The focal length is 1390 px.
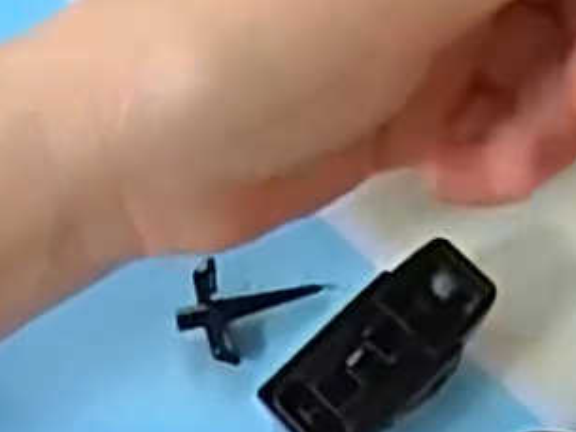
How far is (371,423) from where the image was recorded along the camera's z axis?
267 mm

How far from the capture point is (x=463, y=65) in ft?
0.838

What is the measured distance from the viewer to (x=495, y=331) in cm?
28.8

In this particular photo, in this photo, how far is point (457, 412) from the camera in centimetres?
28.3

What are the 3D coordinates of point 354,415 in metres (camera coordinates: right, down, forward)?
(0.013, 0.038, 0.267)

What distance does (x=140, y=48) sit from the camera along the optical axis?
21.0 cm

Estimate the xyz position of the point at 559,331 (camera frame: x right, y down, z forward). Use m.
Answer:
(0.057, 0.024, 0.289)

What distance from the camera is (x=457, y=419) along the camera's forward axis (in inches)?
11.13

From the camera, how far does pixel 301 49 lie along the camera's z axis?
0.680ft

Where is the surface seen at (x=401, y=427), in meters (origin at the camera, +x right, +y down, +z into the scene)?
(0.023, 0.043, 0.282)

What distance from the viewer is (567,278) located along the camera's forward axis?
11.49 inches

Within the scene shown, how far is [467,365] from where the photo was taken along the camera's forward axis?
0.938 feet
